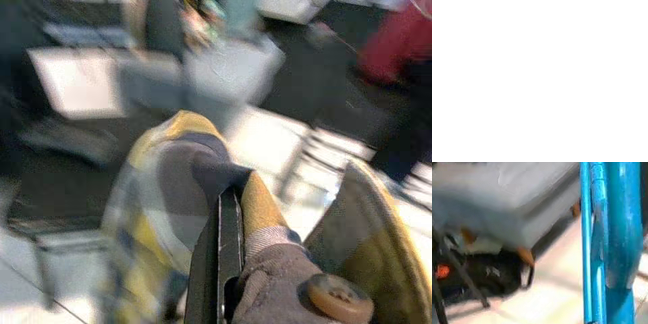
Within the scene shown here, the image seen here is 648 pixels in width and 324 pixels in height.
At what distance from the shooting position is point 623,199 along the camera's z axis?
2.38 inches

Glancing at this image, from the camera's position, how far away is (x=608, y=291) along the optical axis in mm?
67

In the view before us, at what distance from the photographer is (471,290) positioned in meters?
1.105

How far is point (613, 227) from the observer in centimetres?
6.1

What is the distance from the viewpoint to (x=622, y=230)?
0.197ft

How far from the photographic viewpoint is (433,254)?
910mm

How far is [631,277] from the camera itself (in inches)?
2.52
